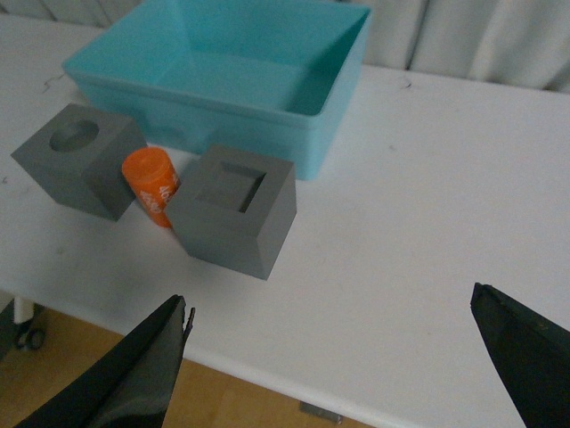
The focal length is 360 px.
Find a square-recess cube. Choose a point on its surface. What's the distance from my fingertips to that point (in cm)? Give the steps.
Where the fingertips would meet: pixel (313, 297), depth ≈ 10.0 cm
Square-recess cube: pixel (233, 227), depth ≈ 29.2 cm
Ahead = object depth - fingertip depth = 29.2 - 10.0 = 19.2 cm
Right of the fingertips ≈ -5.1 cm
Down from the fingertips ≈ -1.5 cm
Straight-line distance = √(ahead² + right² + down²) = √(19.2² + (-5.1)² + (-1.5)²) = 19.9 cm
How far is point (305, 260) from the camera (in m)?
0.37
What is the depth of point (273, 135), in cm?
37.3
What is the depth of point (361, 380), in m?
0.30
